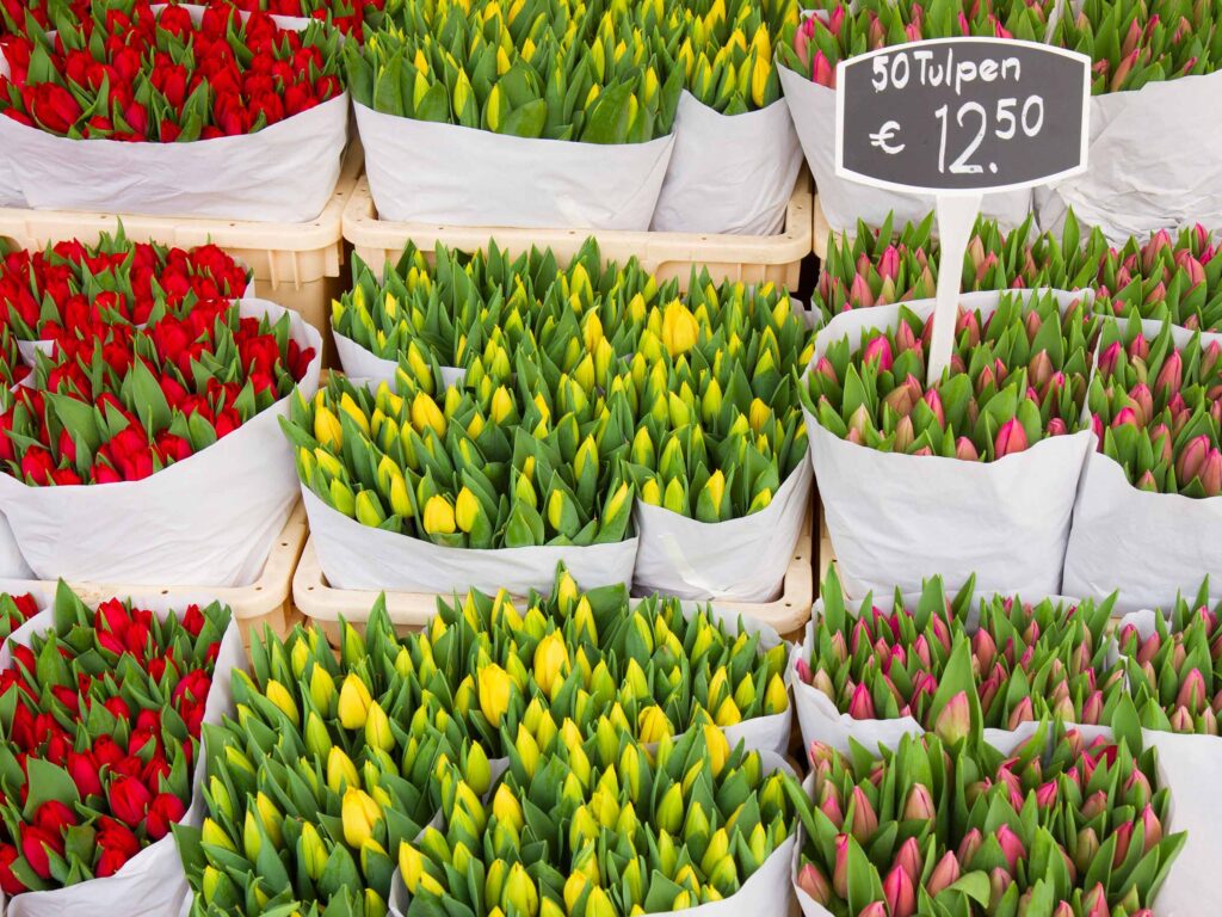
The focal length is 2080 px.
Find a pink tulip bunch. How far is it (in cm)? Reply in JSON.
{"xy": [964, 658], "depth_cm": 152.1}
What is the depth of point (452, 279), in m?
1.901
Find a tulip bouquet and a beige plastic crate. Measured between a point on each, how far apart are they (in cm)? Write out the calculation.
Tulip bouquet: pixel (604, 666), depth ≈ 155.4 cm
Beige plastic crate: pixel (425, 607), depth ≈ 170.2 cm
Difference across the image ≈ 15.1 cm
Depth difference = 170.2 - 155.4 = 14.8 cm
Distance = √(difference across the image² + depth difference²) = √(15.1² + 14.8²) = 21.1 cm
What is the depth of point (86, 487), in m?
1.673
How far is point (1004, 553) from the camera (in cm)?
166.8
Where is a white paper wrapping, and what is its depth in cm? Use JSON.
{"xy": [450, 564], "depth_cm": 167.8}
